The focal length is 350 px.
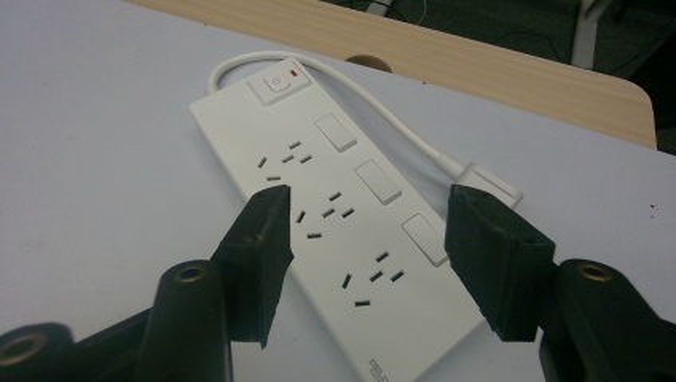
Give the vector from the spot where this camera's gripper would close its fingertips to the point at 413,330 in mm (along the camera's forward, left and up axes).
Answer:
(57, -29, -60)

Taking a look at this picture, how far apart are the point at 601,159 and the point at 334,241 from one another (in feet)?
0.686

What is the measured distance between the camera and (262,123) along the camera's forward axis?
22.6 centimetres

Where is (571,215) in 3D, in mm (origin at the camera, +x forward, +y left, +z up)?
(228, -156, -16)

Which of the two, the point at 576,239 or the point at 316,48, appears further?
the point at 316,48

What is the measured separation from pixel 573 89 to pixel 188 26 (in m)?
0.352

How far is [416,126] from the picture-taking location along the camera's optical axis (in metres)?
0.258

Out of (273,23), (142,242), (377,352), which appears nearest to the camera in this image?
(377,352)

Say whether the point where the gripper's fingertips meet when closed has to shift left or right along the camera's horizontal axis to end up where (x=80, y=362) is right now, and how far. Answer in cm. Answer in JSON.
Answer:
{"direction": "left", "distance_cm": 5.1}

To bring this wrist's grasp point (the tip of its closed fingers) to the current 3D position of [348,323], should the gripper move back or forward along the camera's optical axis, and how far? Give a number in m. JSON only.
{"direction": "forward", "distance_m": 0.057}

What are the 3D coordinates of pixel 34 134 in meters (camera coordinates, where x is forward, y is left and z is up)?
(0.248, 0.218, 0.041)

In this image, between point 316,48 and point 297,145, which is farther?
point 316,48

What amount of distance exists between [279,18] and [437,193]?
24.4 centimetres

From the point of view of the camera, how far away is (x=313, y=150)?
0.710 ft

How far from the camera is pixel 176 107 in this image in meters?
0.262

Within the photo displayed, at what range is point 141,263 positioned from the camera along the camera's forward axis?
0.206 meters

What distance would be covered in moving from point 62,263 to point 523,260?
24.4 centimetres

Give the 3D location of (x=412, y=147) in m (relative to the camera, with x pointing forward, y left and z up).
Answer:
(0.249, -0.054, 0.032)

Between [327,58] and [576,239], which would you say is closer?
[576,239]

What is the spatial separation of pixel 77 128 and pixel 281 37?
19.0cm

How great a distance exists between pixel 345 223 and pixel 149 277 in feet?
0.393

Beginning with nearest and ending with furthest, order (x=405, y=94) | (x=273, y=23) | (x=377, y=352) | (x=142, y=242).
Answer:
(x=377, y=352) < (x=142, y=242) < (x=405, y=94) < (x=273, y=23)

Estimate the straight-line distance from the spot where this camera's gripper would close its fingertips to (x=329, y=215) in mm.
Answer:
85

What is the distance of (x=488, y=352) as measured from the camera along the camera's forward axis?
7.39 inches

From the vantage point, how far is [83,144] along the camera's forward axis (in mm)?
245

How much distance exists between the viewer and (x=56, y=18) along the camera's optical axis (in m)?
0.306

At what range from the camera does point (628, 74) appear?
1.220m
